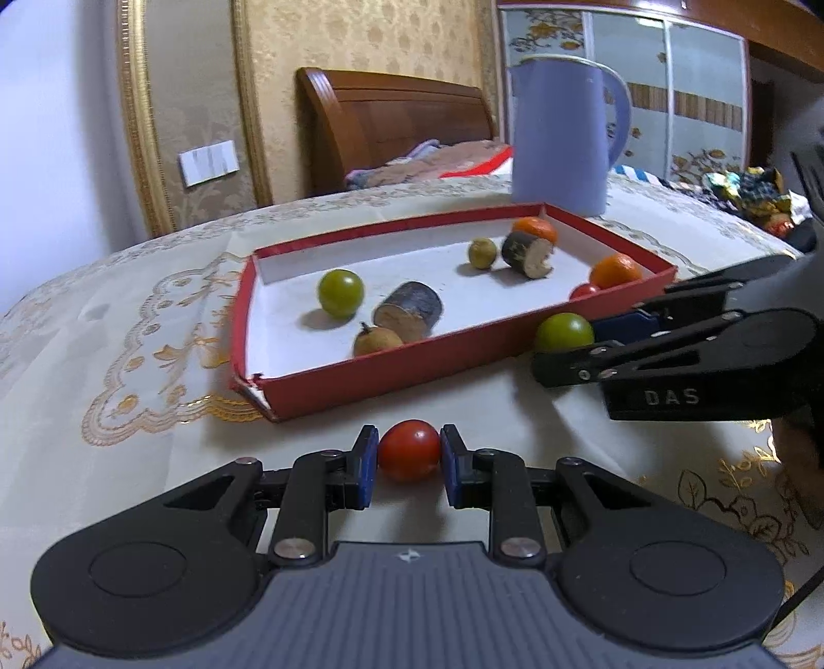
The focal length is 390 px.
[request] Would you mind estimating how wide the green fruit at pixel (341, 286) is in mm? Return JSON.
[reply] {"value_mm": 34}
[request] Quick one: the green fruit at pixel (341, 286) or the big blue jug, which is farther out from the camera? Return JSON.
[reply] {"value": "big blue jug"}
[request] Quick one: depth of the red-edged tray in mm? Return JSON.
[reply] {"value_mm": 270}
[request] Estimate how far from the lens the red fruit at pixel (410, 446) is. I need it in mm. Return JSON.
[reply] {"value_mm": 138}
